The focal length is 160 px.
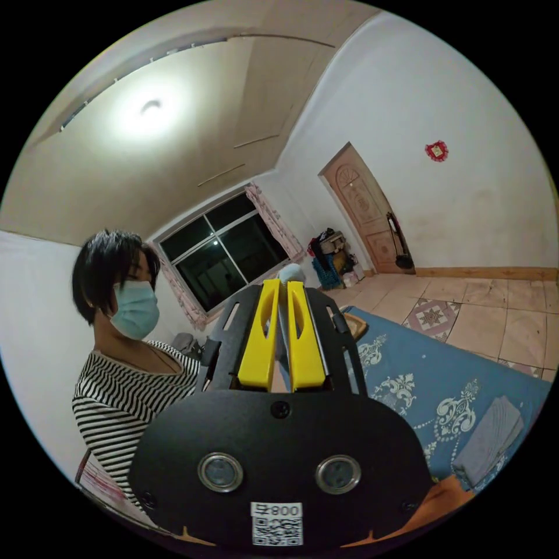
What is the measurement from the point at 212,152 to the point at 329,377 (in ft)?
8.894

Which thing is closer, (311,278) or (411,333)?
(411,333)

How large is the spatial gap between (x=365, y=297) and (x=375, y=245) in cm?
90.8

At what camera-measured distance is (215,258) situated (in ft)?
10.750

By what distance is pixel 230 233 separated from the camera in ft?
10.827

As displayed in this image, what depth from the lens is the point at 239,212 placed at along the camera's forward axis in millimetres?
3302

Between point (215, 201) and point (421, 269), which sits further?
point (215, 201)

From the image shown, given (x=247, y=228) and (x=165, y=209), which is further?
(x=247, y=228)

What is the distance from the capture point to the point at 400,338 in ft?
2.760

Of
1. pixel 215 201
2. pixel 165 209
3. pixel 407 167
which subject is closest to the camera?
pixel 407 167

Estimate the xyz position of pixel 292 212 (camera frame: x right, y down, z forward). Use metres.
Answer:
(0.255, -1.574, 3.334)

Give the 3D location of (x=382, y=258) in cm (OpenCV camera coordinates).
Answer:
(171.3, -44.9, 242.9)

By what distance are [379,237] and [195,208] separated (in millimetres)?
3488

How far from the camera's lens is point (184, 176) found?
1880 millimetres

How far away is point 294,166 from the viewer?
8.825 ft

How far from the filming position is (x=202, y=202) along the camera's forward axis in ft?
9.612

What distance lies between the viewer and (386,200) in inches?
69.39

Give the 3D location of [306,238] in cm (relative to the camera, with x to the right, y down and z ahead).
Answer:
(55.5, -100.0, 340.8)

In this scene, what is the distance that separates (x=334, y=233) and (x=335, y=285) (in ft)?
3.322

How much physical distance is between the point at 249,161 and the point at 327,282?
2.763 metres

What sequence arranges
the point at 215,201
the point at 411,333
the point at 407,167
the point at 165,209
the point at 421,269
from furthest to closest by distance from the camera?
1. the point at 215,201
2. the point at 165,209
3. the point at 421,269
4. the point at 407,167
5. the point at 411,333

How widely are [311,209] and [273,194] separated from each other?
89.8 cm

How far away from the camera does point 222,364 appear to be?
6.3cm
